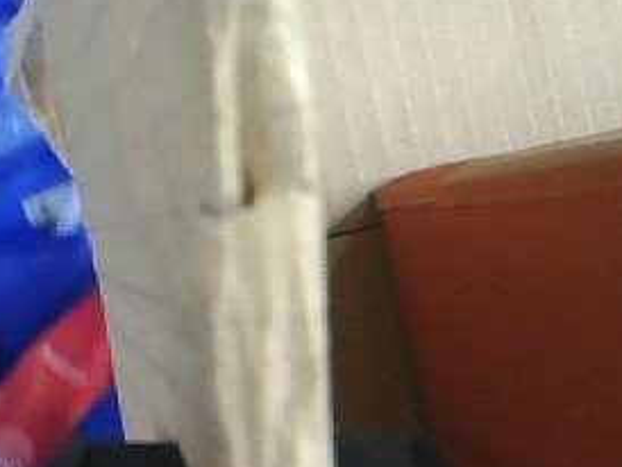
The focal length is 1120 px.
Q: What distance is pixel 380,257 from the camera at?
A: 0.264 m.
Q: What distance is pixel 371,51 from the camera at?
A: 0.268 m.
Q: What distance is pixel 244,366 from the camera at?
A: 0.079 m.
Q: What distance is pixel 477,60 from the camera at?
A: 0.277 m.
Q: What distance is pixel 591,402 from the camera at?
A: 0.186 m.
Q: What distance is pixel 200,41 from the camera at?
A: 0.080 m.
